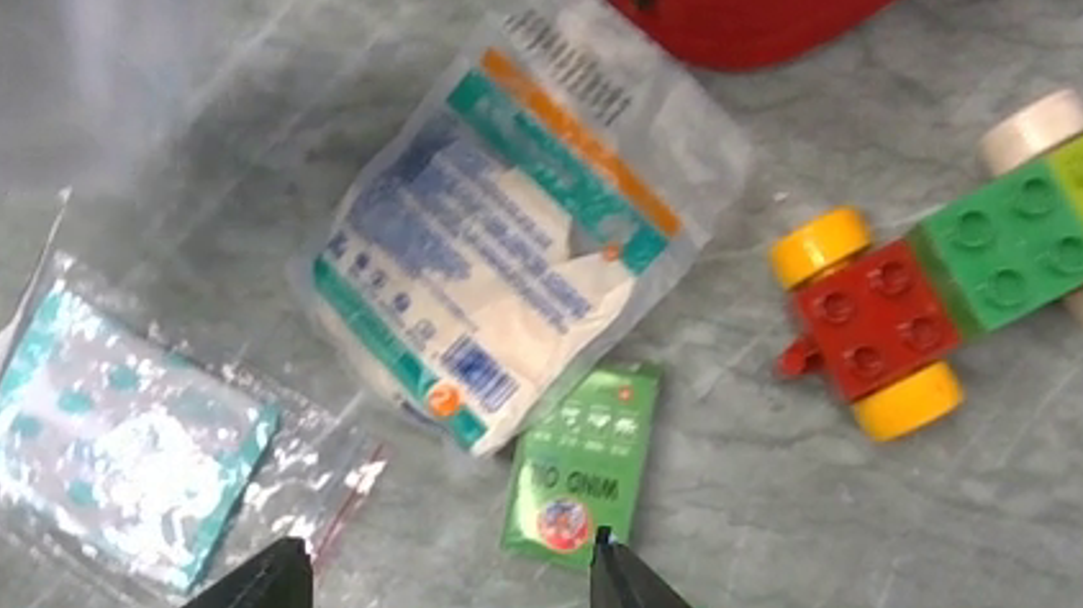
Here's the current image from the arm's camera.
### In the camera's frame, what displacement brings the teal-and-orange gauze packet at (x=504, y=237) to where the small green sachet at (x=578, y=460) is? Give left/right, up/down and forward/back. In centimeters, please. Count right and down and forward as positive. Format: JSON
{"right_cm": 2.1, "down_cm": 6.4, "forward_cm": -0.6}

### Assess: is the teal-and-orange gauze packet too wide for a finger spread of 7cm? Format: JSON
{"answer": true}

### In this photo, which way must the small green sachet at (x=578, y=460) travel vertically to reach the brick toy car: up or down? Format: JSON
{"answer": "up"}

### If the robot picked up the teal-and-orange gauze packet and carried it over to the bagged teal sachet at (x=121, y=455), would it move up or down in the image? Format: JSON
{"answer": "down"}

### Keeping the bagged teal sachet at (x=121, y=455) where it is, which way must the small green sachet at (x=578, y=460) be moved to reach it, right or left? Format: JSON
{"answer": "left"}

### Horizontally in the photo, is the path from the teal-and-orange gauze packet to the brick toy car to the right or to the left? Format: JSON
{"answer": "right"}

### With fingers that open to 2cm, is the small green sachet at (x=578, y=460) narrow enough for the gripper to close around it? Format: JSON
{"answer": false}

